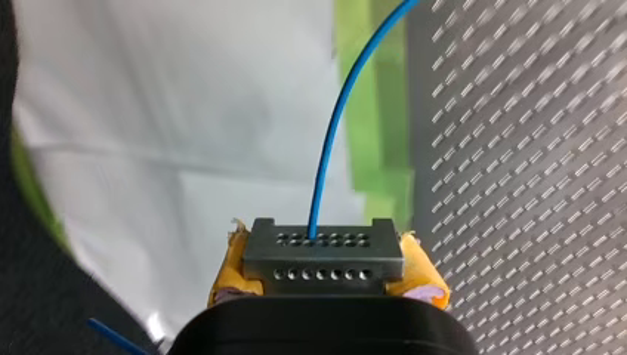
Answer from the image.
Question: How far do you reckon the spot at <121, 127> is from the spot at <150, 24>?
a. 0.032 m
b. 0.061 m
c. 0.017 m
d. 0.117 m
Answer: d

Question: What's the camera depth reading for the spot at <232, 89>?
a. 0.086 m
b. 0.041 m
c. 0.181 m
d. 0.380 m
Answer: d

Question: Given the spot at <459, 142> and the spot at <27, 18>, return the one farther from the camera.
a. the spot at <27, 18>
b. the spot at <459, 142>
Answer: a

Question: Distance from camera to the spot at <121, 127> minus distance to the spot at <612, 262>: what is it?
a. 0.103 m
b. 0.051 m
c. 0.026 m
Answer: a

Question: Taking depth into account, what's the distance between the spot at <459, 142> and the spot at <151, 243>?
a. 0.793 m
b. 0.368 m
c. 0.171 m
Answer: b

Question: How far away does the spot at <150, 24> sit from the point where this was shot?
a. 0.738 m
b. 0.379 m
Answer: b

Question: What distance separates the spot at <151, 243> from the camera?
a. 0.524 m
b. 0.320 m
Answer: a

